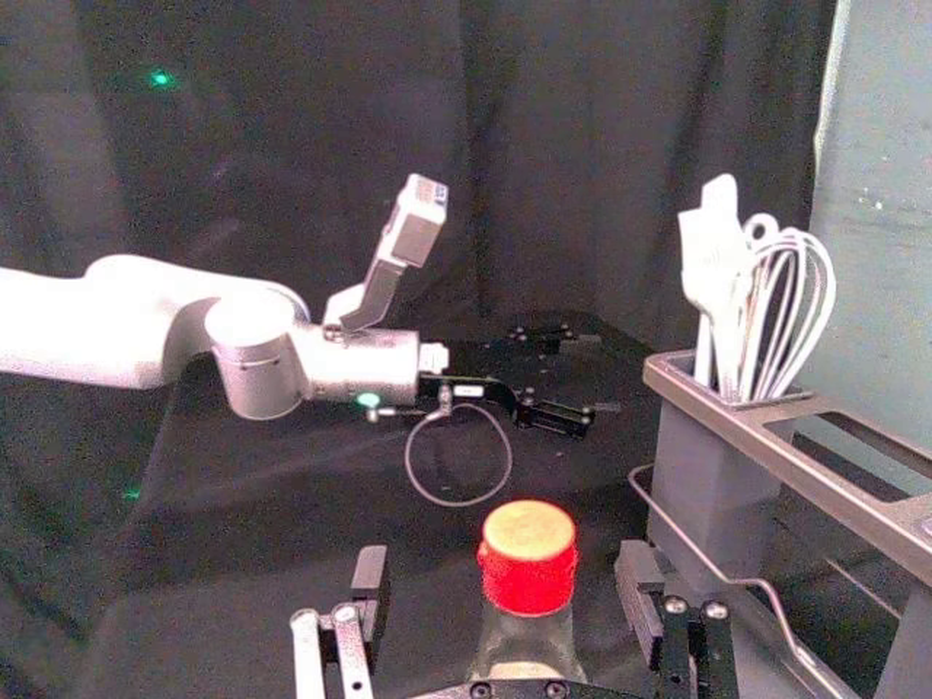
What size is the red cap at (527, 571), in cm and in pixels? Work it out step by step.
Actual size ≈ 3.5 cm
Edge pixels: (527, 501), (527, 615)
Size in pixels = 615 - 501 = 114 px
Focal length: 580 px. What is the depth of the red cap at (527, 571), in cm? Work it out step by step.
Distance from the camera = focal length · actual size / size in pixels = 580 · 3.5 / 114 = 17.8 cm
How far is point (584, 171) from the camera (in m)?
0.841
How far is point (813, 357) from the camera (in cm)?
88.1
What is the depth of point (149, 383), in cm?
40.4
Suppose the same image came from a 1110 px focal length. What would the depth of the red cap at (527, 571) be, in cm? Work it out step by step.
Distance from the camera = focal length · actual size / size in pixels = 1110 · 3.5 / 114 = 34.1 cm
